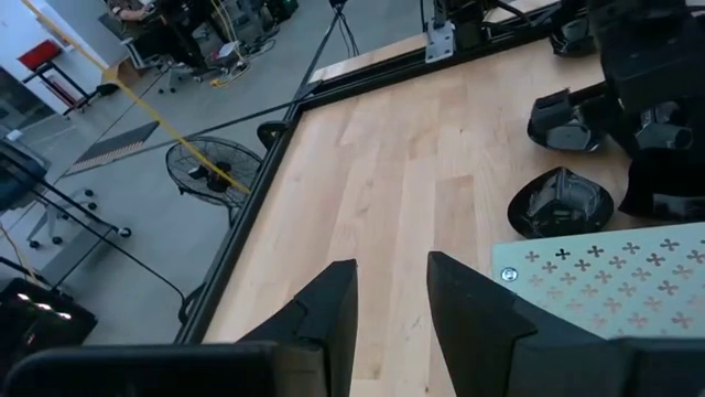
Input: What is the distance between the camera and point (x=486, y=176)? Tell me briefly.
Output: From the viewpoint of this photo, point (x=486, y=176) is 0.443 metres away.
Input: Camera distance of point (x=574, y=256)? Tell me briefly.
Output: The depth of point (x=574, y=256) is 0.198 metres.
Input: What distance is point (x=63, y=231) from the camera at? Tell me briefly.
Output: Point (x=63, y=231) lies at roughly 3.174 metres from the camera.
Input: From where the camera sits, does point (x=467, y=92) lie nearer than point (x=208, y=234)? True or false?
Output: true
Input: How much distance separates the camera from point (x=349, y=290)? Tell me briefly.
Output: Point (x=349, y=290) sits 0.083 metres from the camera.
Input: From where this photo was taken, how far away is point (x=418, y=206)? Tell me briefly.
Output: The distance from the camera to point (x=418, y=206) is 0.459 metres.
Input: Point (x=349, y=290) from point (x=574, y=256), distance? Tell me briefly.
Output: Measured in 3D, the distance from point (x=349, y=290) to point (x=574, y=256) is 0.169 metres.
Input: Straight-line distance, point (x=63, y=231) to point (x=418, y=206)? Tell me briefly.
Output: A straight line from point (x=63, y=231) to point (x=418, y=206) would be 3.843 metres long.
